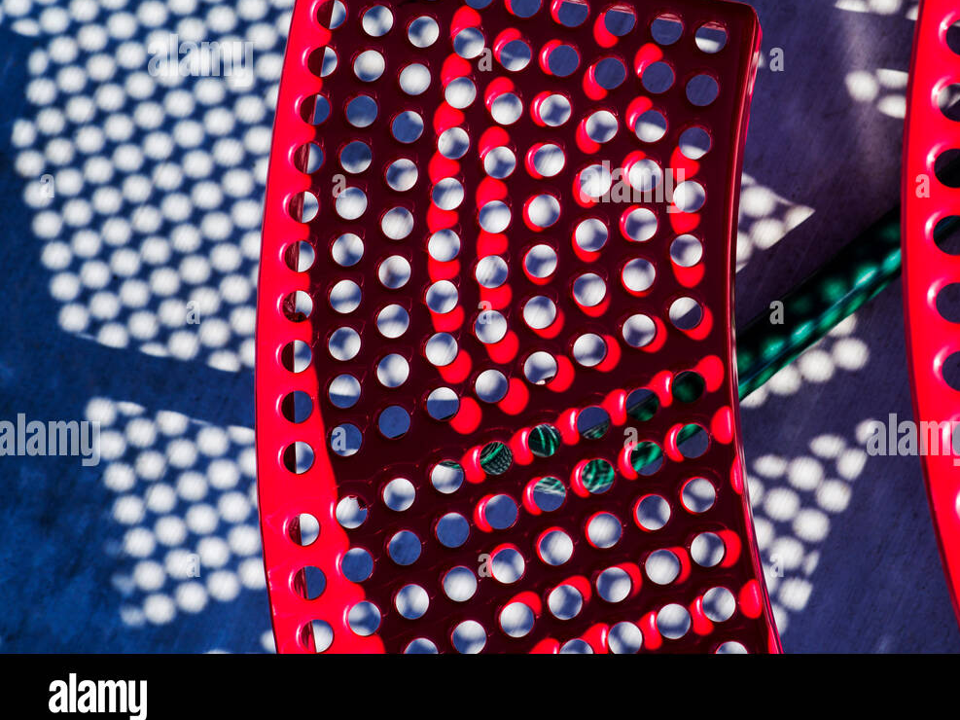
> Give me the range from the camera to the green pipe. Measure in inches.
36.2 inches
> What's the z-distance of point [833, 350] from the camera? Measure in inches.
39.0 inches
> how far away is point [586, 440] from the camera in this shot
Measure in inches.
28.5 inches
